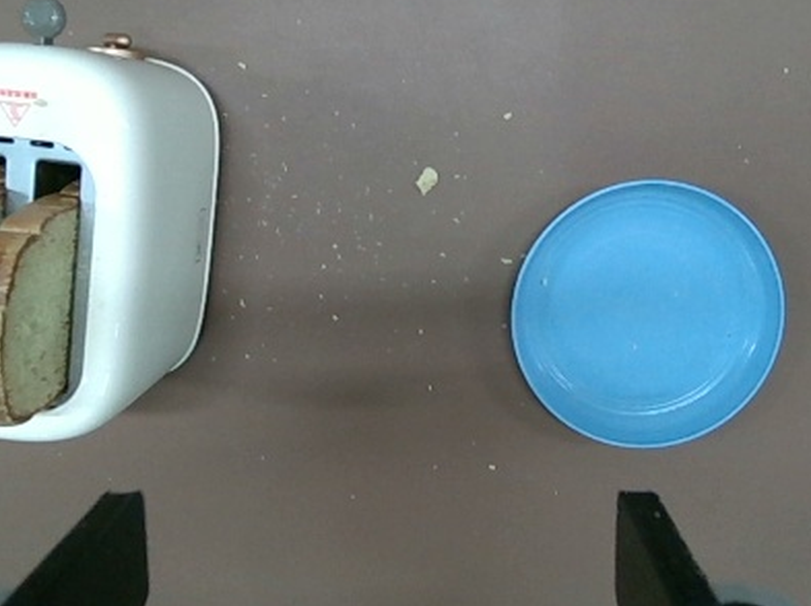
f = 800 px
Do you think the blue plate or the toaster is closer to the camera?
toaster
How far apart, point to point, are the blue plate @ (649,295) and the toaster @ (112,120), in cm? Number only.
38.9
Tell me how wide the blue plate is. In cm, please. Number only.
19.7
